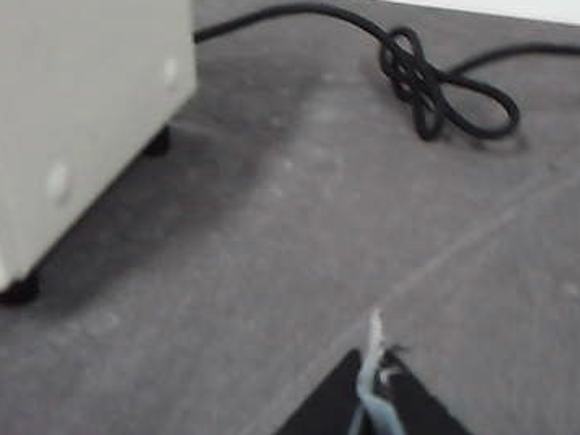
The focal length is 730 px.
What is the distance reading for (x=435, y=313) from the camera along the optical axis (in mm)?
341

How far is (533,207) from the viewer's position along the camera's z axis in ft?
1.36

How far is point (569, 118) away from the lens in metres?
0.51

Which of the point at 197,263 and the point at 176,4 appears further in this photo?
the point at 176,4

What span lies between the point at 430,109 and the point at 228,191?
0.525ft

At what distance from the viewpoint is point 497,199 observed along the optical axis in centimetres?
42.3

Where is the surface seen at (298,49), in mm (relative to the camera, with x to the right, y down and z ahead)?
(8, -138, 606)

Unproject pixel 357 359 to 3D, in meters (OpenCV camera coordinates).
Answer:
(0.012, 0.024, 0.125)

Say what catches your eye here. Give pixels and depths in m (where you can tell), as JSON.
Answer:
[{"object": "cord", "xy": [432, 88]}, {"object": "oven", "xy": [49, 18], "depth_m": 0.305}]

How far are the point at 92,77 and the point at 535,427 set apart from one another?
24.5cm

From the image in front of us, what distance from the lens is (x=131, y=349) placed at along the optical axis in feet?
1.07

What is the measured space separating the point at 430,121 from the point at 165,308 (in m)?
0.24

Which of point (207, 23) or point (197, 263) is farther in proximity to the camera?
point (207, 23)

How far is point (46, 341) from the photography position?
1.085 feet

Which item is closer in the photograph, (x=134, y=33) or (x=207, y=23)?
(x=134, y=33)

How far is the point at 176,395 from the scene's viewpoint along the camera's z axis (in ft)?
0.99

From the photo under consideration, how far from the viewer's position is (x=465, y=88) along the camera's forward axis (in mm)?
493

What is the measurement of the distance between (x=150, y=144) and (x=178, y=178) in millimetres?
31
